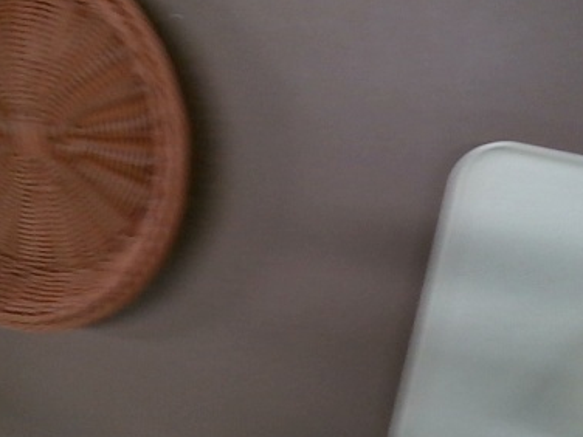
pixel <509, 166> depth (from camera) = 0.402 m.
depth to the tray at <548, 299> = 0.407 m.
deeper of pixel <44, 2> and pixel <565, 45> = Pixel <44, 2>.
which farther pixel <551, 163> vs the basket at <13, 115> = The basket at <13, 115>.
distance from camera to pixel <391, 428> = 0.459 m.
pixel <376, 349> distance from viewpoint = 0.454 m.
